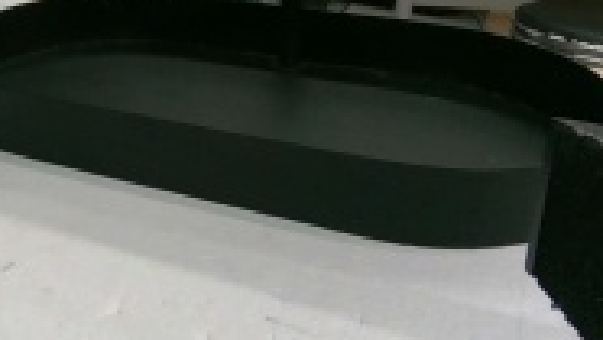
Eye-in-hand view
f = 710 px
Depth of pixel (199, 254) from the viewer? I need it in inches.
9.0 in or so.
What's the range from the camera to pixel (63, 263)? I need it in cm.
It's 21.7 cm away.
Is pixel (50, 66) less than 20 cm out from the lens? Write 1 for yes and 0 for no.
0
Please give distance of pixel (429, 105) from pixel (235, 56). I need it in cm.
They're about 10.9 cm apart.
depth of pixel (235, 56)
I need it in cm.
It's roughly 39.0 cm from the lens.
